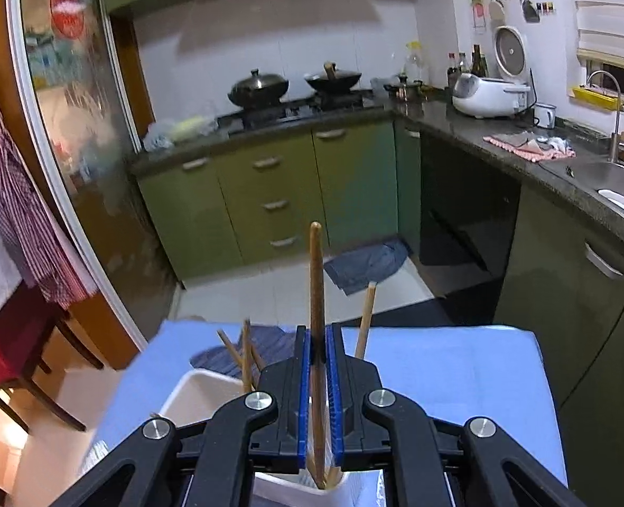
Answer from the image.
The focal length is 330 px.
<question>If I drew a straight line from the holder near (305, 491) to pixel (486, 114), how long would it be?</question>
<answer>134 centimeters</answer>
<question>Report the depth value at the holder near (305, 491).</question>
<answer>15 centimeters</answer>
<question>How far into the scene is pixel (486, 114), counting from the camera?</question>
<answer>107 centimeters</answer>
